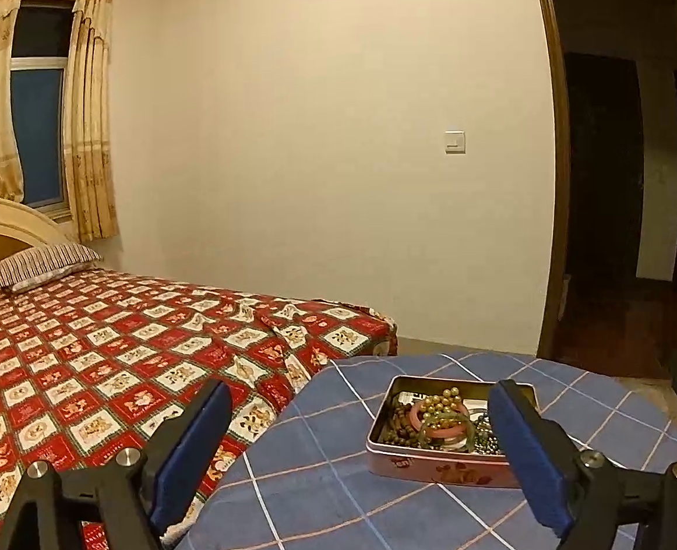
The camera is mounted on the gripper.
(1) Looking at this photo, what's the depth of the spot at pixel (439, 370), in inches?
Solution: approximately 21.7 inches
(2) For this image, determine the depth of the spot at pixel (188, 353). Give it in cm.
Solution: approximately 65.3 centimeters
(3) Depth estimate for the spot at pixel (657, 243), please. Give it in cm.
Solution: approximately 220.9 centimeters
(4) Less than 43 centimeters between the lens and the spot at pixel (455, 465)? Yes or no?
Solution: yes
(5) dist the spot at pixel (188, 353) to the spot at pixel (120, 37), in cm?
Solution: approximately 240.0 centimeters
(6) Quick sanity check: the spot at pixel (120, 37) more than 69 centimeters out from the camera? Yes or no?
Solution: yes
